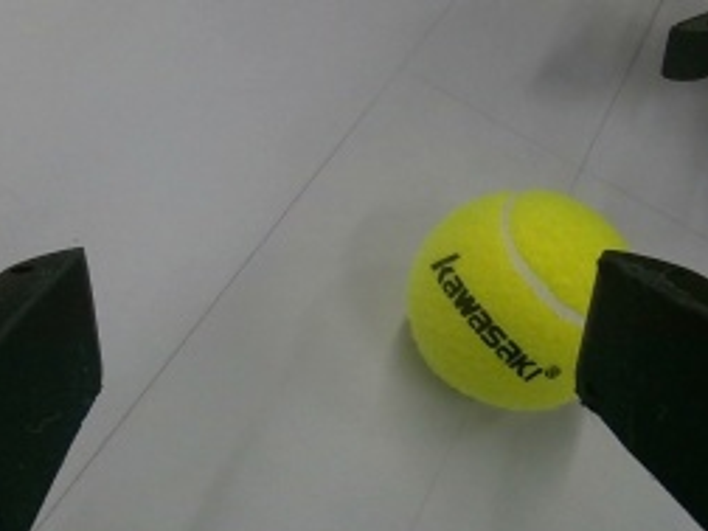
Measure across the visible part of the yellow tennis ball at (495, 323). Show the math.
Real size ≈ 6.2 cm
Edges: (470, 398), (540, 193)
Apparent size = √((540 - 470)² + (398 - 193)²) = 217 px
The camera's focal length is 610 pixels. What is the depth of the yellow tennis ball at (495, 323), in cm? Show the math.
Depth = focal length · real size / apparent size = 610 · 6.2 / 217 = 17.4 cm
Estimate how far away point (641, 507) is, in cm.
20.5
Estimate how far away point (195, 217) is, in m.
0.223
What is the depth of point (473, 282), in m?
0.165
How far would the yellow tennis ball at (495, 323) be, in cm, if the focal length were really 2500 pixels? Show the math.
Depth = focal length · real size / apparent size = 2500 · 6.2 / 217 = 71.4 cm
